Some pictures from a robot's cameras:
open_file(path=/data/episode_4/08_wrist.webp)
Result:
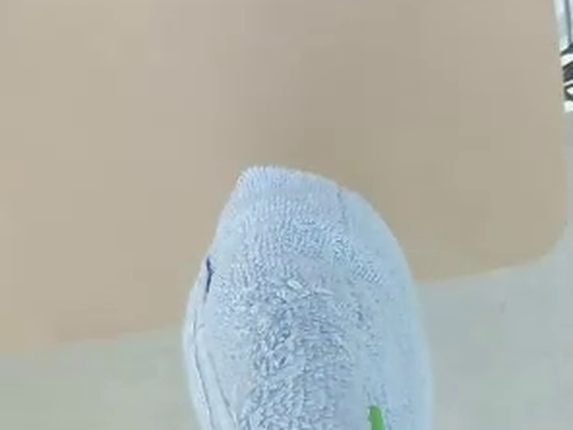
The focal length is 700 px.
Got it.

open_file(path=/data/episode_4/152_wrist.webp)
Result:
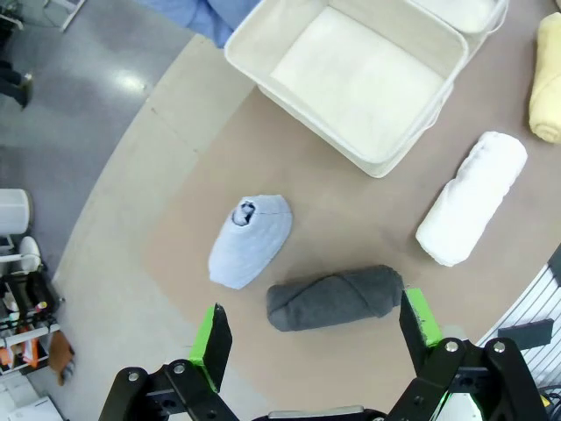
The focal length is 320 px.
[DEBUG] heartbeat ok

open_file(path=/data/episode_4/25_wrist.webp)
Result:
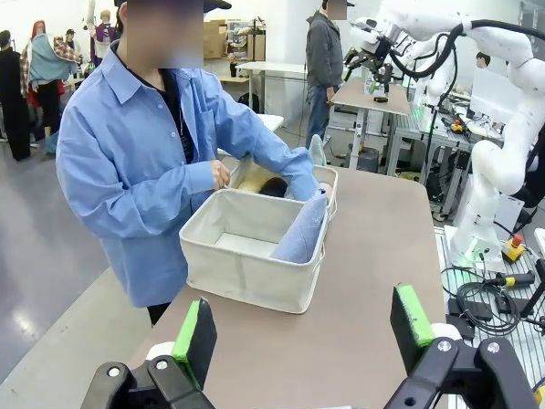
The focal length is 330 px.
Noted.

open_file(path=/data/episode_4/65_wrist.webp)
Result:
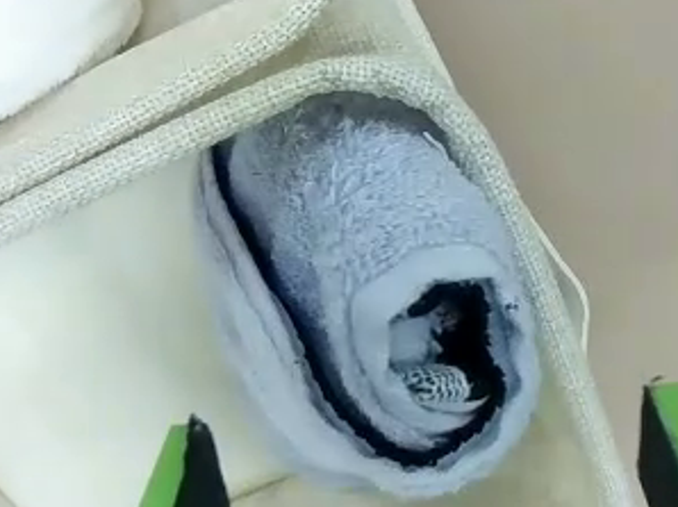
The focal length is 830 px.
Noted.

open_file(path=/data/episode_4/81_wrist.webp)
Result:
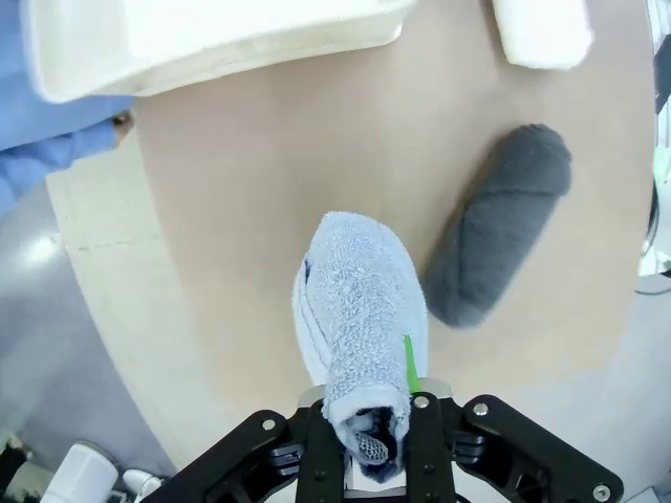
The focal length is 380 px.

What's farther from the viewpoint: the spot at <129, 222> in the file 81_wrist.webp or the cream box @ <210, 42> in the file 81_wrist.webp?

the spot at <129, 222> in the file 81_wrist.webp

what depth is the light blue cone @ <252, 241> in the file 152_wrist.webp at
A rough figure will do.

approximately 413 millimeters

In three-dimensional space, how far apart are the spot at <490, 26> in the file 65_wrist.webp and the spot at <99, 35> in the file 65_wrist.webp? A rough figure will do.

approximately 145 millimeters

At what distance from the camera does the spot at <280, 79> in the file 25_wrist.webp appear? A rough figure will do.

approximately 3930 millimeters

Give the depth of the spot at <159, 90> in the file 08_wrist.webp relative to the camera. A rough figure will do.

approximately 520 millimeters

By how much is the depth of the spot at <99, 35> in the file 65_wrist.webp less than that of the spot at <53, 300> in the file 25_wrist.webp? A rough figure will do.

1463 millimeters

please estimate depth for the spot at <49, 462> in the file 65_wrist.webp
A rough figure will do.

approximately 367 millimeters

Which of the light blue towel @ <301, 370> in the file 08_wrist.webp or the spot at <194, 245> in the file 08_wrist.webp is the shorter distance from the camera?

the light blue towel @ <301, 370> in the file 08_wrist.webp

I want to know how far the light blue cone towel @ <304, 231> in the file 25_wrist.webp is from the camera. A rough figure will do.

approximately 696 millimeters

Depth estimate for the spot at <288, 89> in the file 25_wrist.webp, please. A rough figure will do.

approximately 4063 millimeters

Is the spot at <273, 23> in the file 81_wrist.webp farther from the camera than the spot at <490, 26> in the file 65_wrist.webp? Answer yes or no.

no

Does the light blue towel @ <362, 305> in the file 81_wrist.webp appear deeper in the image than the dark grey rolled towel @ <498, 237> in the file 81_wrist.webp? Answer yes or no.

no

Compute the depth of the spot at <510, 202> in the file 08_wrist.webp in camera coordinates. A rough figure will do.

approximately 560 millimeters

